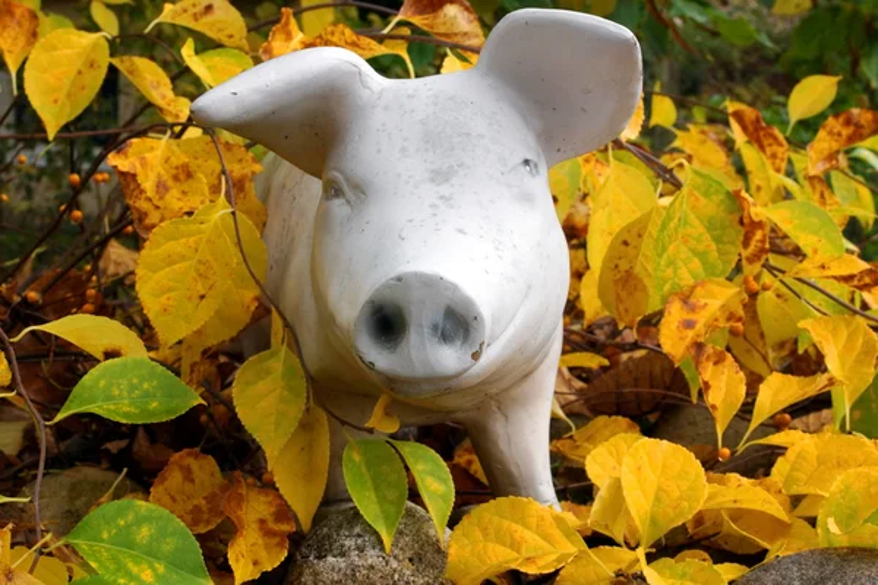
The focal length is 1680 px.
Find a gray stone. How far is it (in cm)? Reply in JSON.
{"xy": [73, 496], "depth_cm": 106.1}
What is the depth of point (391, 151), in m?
0.88
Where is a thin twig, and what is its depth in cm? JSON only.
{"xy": [261, 285], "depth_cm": 92.5}
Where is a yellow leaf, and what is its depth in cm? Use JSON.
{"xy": [196, 269], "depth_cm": 93.5}
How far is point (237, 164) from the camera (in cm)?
102.8
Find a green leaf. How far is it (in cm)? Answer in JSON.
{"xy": [130, 392], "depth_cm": 86.2}
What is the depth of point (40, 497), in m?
1.04
